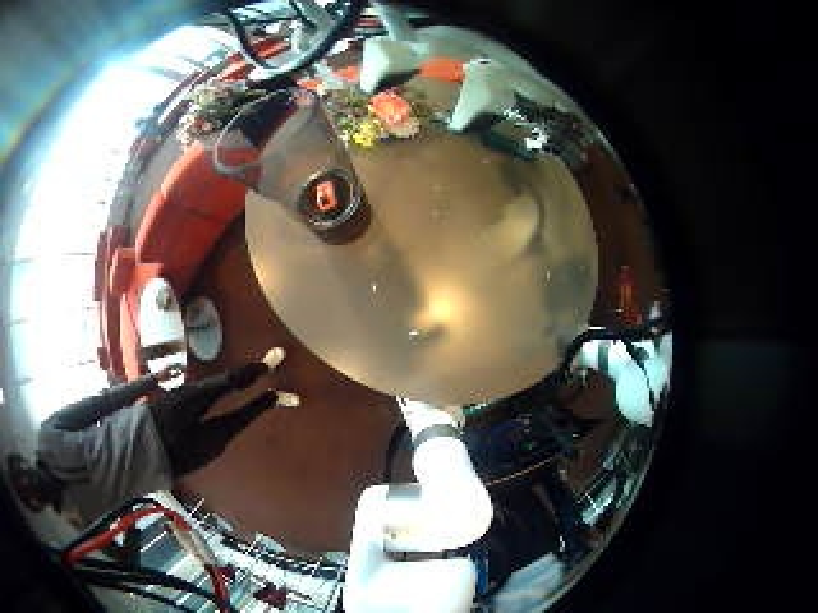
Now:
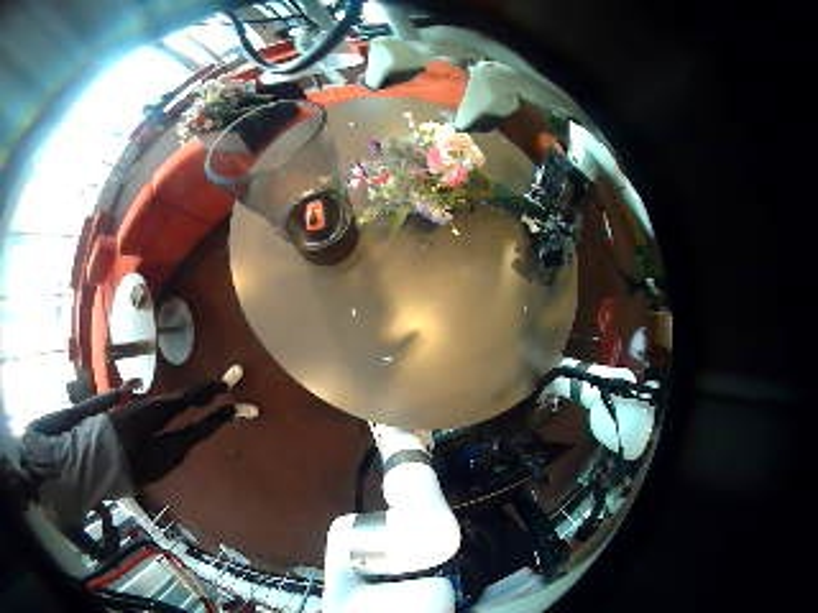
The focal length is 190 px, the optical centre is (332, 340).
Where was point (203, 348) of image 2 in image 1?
[231, 344]
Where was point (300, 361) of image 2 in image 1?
[326, 341]
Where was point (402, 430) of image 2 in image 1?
[432, 406]
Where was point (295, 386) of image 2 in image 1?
[323, 367]
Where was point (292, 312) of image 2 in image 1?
[314, 295]
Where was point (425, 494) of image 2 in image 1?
[456, 468]
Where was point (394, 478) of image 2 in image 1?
[424, 454]
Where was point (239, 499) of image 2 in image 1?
[273, 487]
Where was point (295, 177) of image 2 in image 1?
[301, 160]
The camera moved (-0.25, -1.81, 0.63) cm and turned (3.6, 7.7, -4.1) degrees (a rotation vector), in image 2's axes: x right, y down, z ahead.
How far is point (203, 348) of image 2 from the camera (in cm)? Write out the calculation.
Match in image 1: (231, 344)
Lens distortion: too large to triangulate
Depth ≈ 136.3 cm
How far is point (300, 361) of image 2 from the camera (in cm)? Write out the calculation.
Match in image 1: (326, 341)
Lens distortion: small
With the camera's turn undone = (326, 341) rotated by (-3.6, -7.7, 4.1) degrees = (300, 352)
Disparity in y = 352 - 361 = -9 px, too small to triangulate
Depth ≈ 37.7 cm
